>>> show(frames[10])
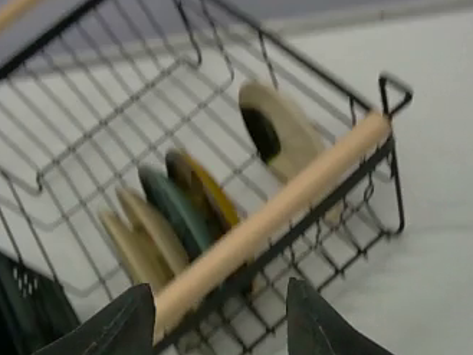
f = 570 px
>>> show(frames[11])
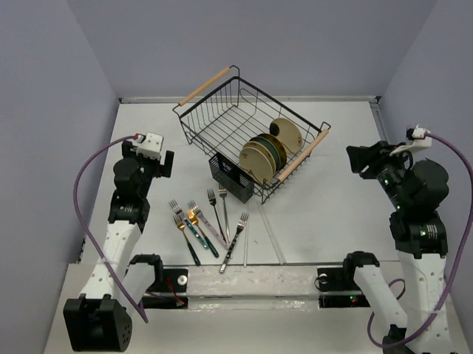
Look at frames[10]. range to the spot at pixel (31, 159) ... 78.6 centimetres.
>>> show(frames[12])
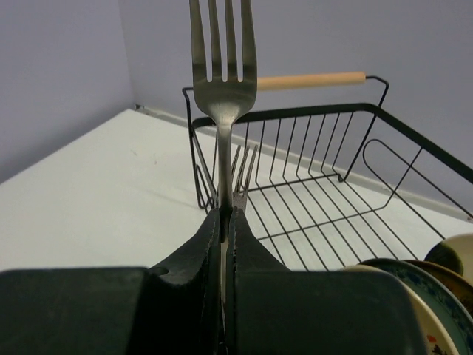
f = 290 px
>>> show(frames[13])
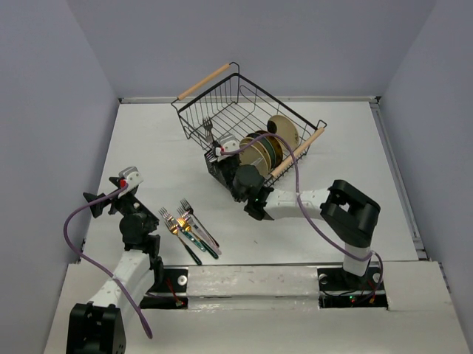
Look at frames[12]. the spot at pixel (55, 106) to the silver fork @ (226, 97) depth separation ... 39.7 centimetres.
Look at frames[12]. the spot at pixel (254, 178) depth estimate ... 52.0 centimetres.
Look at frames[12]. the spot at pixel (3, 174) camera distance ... 49.4 centimetres.
